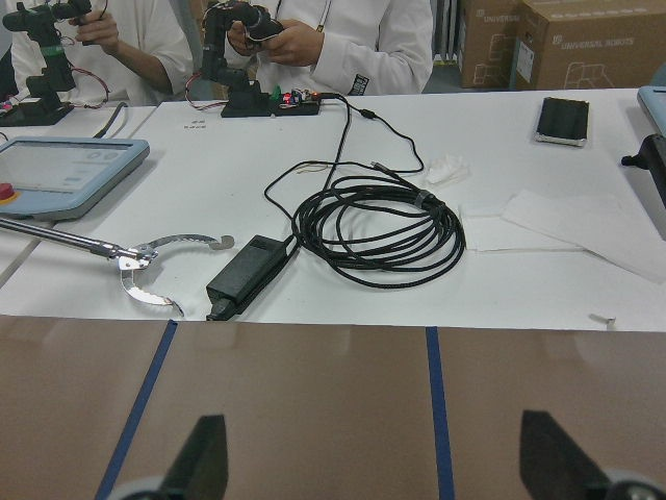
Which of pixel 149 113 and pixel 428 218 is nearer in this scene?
pixel 428 218

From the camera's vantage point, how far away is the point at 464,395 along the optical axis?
37.5 cm

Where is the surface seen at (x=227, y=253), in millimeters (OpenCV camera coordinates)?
(-144, 5, 648)

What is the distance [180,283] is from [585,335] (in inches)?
17.80

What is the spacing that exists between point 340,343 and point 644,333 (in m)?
0.26

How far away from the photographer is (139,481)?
0.34 meters

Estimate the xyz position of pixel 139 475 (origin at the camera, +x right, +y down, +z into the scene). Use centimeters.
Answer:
(-13.9, 16.1, 34.4)

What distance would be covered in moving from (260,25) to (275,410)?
0.89m

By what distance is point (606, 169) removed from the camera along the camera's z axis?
2.405 ft

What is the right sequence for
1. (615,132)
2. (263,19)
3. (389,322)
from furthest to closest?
(263,19), (615,132), (389,322)

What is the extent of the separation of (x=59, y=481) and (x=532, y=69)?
2501 millimetres

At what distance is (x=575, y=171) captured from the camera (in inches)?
28.92

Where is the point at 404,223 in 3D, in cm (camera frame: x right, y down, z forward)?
(9.5, -3.7, 66.6)

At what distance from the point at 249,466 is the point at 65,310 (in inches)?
14.56

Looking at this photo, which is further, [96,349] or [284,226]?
[284,226]

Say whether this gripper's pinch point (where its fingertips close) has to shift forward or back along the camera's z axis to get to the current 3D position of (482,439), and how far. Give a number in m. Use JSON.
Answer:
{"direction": "forward", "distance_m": 0.187}

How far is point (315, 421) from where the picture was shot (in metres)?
0.37

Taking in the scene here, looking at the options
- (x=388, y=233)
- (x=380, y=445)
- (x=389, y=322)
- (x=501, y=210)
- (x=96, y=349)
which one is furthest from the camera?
(x=501, y=210)

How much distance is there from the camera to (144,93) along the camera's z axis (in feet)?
4.44

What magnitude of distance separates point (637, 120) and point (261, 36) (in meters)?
0.75

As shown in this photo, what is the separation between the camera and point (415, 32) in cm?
117.8

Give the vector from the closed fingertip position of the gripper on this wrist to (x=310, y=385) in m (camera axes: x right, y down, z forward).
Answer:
(-0.032, 0.052, 0.231)

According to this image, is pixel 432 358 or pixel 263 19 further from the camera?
pixel 263 19

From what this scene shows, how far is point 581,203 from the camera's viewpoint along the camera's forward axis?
672mm

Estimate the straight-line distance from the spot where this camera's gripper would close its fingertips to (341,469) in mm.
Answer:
202

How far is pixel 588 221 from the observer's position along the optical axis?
641 millimetres

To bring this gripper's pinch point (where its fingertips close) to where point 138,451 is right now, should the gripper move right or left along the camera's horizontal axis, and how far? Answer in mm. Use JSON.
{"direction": "left", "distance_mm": 157}
